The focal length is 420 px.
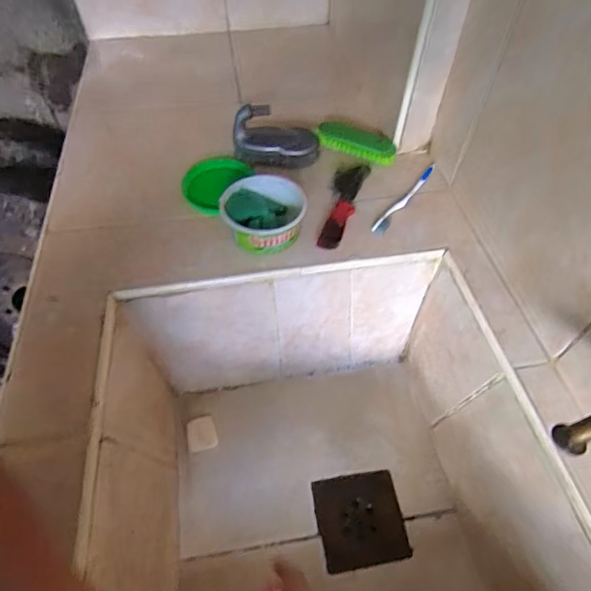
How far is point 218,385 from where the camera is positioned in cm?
63.7

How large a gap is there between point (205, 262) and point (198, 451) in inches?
10.29

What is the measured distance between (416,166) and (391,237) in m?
0.175

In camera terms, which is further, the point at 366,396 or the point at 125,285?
the point at 366,396

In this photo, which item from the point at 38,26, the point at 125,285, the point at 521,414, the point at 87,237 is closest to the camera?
the point at 521,414

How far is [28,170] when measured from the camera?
105.8 cm

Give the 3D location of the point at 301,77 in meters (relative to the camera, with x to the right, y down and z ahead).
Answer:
(0.015, -0.515, 1.001)

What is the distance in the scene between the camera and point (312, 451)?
58.9cm

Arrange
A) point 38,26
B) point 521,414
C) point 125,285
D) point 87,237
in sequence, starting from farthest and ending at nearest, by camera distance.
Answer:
point 38,26 → point 87,237 → point 125,285 → point 521,414

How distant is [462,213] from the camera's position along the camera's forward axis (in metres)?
0.623

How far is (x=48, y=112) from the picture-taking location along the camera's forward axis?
45.05 inches

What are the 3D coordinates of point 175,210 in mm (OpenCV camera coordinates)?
(-180, -129, 638)

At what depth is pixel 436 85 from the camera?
2.064 feet

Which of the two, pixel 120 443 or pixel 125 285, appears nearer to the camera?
pixel 120 443

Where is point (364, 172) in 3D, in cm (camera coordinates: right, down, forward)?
(10.9, -19.4, 66.9)

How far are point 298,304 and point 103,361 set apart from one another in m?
0.254

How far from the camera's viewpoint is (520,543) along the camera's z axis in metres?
0.473

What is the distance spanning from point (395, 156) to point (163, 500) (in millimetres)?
608

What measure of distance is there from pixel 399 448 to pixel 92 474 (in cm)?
39.1

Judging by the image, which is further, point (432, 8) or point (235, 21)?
point (235, 21)

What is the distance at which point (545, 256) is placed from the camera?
0.480 m

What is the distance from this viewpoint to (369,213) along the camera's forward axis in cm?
62.7

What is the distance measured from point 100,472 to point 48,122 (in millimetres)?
1109
